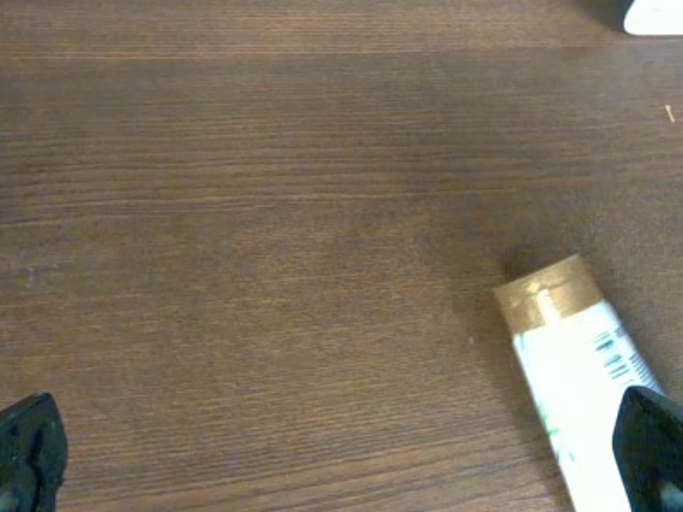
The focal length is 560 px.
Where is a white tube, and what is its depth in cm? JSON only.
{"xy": [580, 361], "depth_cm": 27.2}
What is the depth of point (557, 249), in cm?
33.8
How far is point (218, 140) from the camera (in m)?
0.342
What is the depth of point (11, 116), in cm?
33.5
